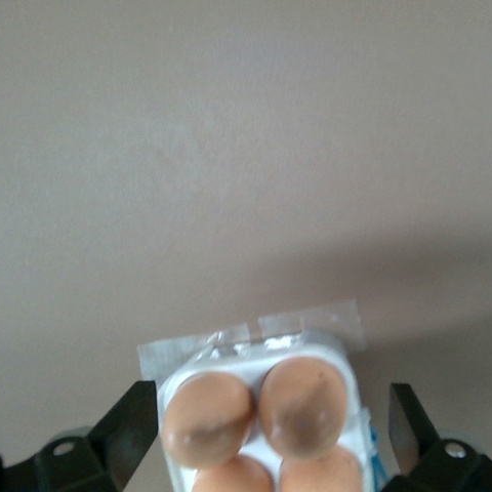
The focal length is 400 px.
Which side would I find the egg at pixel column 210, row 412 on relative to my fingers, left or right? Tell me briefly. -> It's left for the egg at pixel column 210, row 412.
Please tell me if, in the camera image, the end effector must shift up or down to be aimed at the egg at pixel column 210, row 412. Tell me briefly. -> Needs to go down.
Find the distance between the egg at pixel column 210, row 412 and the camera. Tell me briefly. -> It's about 177 millimetres away.
